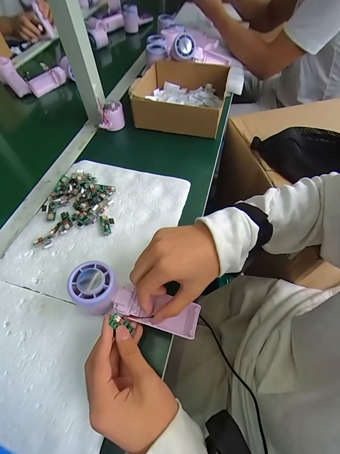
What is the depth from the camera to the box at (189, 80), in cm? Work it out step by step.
Opposite edges: (130, 94), (222, 107)
Actual size parallel to the image plane ≈ 23.4 cm
Size in the image = √((222 - 130)² + (107 - 94)²) = 93 px
Focal length ≈ 230 px
Depth = focal length × actual size / size in the image = 230 × 23.4 / 93 = 57.9 cm
